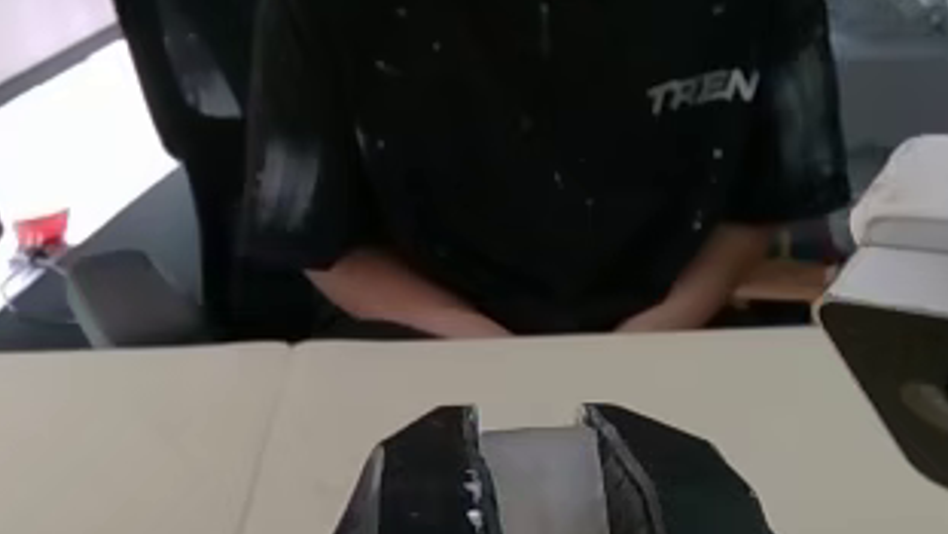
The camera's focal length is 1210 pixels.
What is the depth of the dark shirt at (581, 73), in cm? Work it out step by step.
Physical span: about 45.5 cm
Edges: (251, 121), (827, 39)
Span in the image = sqrt((827 - 251)^2 + (121 - 39)^2) = 582 px
Depth = focal length * physical span / span in the image = 1210 * 45.5 / 582 = 94.6 cm
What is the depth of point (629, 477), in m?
0.087
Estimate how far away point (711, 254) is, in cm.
100.9
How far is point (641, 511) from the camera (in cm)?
8.1
